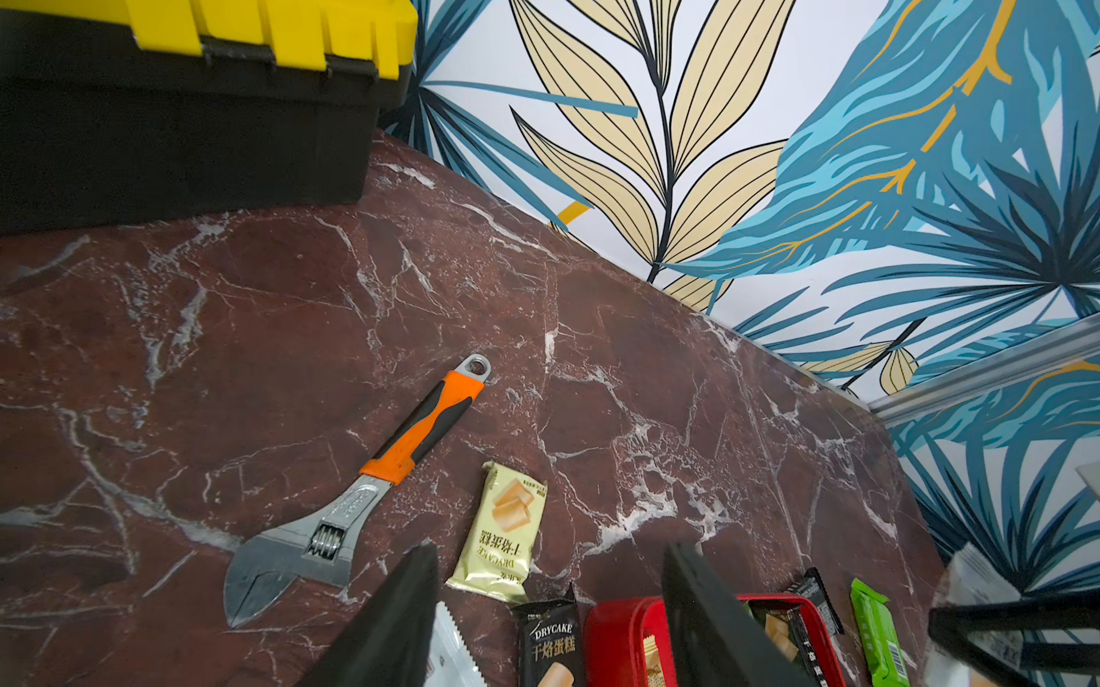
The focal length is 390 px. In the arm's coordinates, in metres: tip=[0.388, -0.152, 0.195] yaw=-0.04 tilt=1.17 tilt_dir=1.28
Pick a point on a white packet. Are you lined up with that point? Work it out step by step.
White packet: at (456, 664)
Spot straight below the gripper: (385, 606)
Offset right in the picture ≈ 0.041 m
Offset up in the picture ≈ -0.024 m
Picture right, in the arm's axes = (cos(yaw), sin(yaw)) = (cos(-0.04), sin(-0.04)) = (0.999, -0.040)
Picture up, in the arm's axes = (-sin(yaw), cos(yaw)) = (0.040, 0.999)
Move = offset right · picture right + offset up · picture up = 0.041 · (0.999, -0.040) + (-0.024) · (0.040, 0.999) = (0.040, -0.026) m
Goal = tip + move = (0.388, -0.152) + (0.040, -0.026) = (0.428, -0.178) m
Length of the move = √(0.040² + (-0.026)²) = 0.048 m
Lined up (within 0.02 m)? 0.048 ≥ 0.02, so no
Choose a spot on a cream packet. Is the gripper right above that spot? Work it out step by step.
Cream packet: at (494, 561)
Spot straight below the gripper: (385, 606)
Offset right in the picture ≈ 0.058 m
Offset up in the picture ≈ 0.024 m
Picture right, in the arm's axes = (cos(yaw), sin(yaw)) = (cos(-0.04), sin(-0.04)) = (0.999, -0.040)
Picture up, in the arm's axes = (-sin(yaw), cos(yaw)) = (0.040, 0.999)
Move = offset right · picture right + offset up · picture up = 0.058 · (0.999, -0.040) + 0.024 · (0.040, 0.999) = (0.059, 0.022) m
Goal = tip + move = (0.388, -0.152) + (0.059, 0.022) = (0.447, -0.130) m
Length of the move = √(0.059² + 0.022²) = 0.063 m
Lined up (within 0.02 m)? 0.063 ≥ 0.02, so no
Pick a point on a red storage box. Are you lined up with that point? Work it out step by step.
Red storage box: at (620, 623)
Spot straight below the gripper: (385, 606)
Offset right in the picture ≈ 0.131 m
Offset up in the picture ≈ -0.007 m
Picture right, in the arm's axes = (cos(yaw), sin(yaw)) = (cos(-0.04), sin(-0.04)) = (0.999, -0.040)
Picture up, in the arm's axes = (-sin(yaw), cos(yaw)) = (0.040, 0.999)
Move = offset right · picture right + offset up · picture up = 0.131 · (0.999, -0.040) + (-0.007) · (0.040, 0.999) = (0.131, -0.012) m
Goal = tip + move = (0.388, -0.152) + (0.131, -0.012) = (0.519, -0.164) m
Length of the move = √(0.131² + (-0.012)²) = 0.132 m
Lined up (within 0.02 m)? 0.132 ≥ 0.02, so no
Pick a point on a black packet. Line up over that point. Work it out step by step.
Black packet: at (547, 619)
Spot straight below the gripper: (385, 606)
Offset right in the picture ≈ 0.093 m
Offset up in the picture ≈ -0.004 m
Picture right, in the arm's axes = (cos(yaw), sin(yaw)) = (cos(-0.04), sin(-0.04)) = (0.999, -0.040)
Picture up, in the arm's axes = (-sin(yaw), cos(yaw)) = (0.040, 0.999)
Move = offset right · picture right + offset up · picture up = 0.093 · (0.999, -0.040) + (-0.004) · (0.040, 0.999) = (0.093, -0.008) m
Goal = tip + move = (0.388, -0.152) + (0.093, -0.008) = (0.481, -0.160) m
Length of the move = √(0.093² + (-0.008)²) = 0.093 m
Lined up already (within 0.02 m)? 0.093 ≥ 0.02, so no
